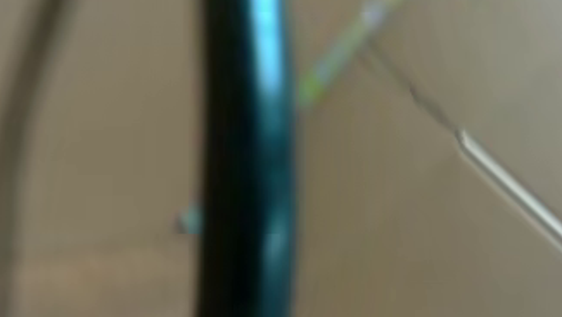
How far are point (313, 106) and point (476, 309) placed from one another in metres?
0.39

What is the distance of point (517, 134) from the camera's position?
0.81 metres

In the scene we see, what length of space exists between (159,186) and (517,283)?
0.52 m

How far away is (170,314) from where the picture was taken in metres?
0.83

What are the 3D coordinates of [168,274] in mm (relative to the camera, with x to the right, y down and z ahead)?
(-186, 191, 902)

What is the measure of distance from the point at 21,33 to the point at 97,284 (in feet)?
1.38

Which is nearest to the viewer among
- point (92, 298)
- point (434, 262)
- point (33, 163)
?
point (33, 163)

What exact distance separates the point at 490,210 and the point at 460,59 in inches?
8.38

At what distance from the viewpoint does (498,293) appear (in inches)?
32.46

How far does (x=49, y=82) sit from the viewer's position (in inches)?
21.05

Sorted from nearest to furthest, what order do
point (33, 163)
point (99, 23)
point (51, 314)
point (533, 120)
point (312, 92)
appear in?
1. point (99, 23)
2. point (33, 163)
3. point (51, 314)
4. point (533, 120)
5. point (312, 92)

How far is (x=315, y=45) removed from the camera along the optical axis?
85.1 centimetres

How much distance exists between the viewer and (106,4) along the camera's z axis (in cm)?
51.6

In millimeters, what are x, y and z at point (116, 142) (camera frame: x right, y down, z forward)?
(-206, -20, 688)

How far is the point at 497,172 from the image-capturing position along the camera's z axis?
2.705 feet

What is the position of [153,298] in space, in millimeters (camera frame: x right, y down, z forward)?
(-196, 215, 831)

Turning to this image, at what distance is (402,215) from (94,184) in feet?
1.52

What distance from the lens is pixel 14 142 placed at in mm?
559

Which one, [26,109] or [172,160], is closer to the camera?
[26,109]

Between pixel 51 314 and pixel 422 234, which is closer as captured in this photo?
pixel 51 314

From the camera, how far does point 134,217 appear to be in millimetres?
863

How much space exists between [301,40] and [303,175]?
0.25 m

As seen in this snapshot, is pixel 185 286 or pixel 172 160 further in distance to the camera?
pixel 185 286
